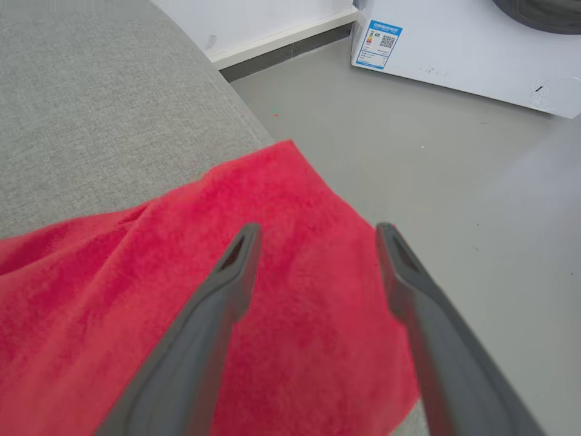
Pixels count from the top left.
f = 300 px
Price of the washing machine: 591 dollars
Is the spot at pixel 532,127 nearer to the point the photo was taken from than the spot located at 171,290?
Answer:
nope
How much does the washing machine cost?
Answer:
The washing machine costs 591 dollars.
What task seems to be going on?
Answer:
A gripper seems to be reaching for a cloth, perhaps to pick it up or fold it.
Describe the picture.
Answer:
A two-fingered gripper is over a red cloth lying on a grey fabric surface, with a grey floor and a white appliance beyond.
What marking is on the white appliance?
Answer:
It has a blue and white label with a small square code on it.
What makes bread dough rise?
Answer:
Yeast
